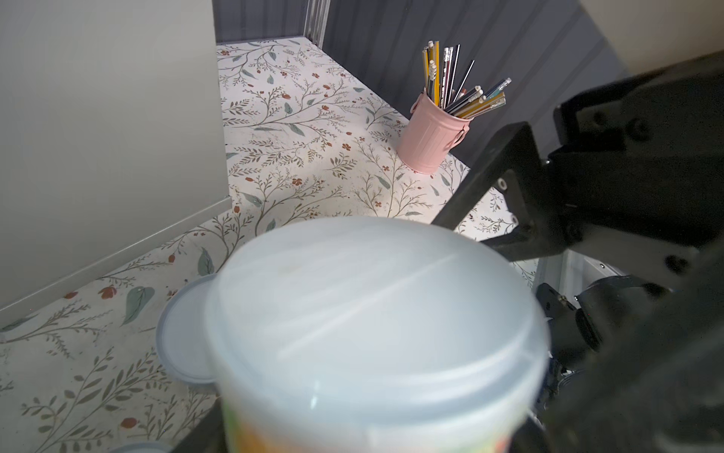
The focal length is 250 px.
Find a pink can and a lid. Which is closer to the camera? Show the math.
Pink can: at (436, 131), depth ≈ 42.2 cm
Lid: at (179, 331), depth ≈ 18.1 cm
Compare the depths: 18.1 < 42.2
Closer: lid
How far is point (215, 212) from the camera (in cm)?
29.6
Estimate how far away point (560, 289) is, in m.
0.440
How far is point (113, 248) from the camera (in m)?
0.225
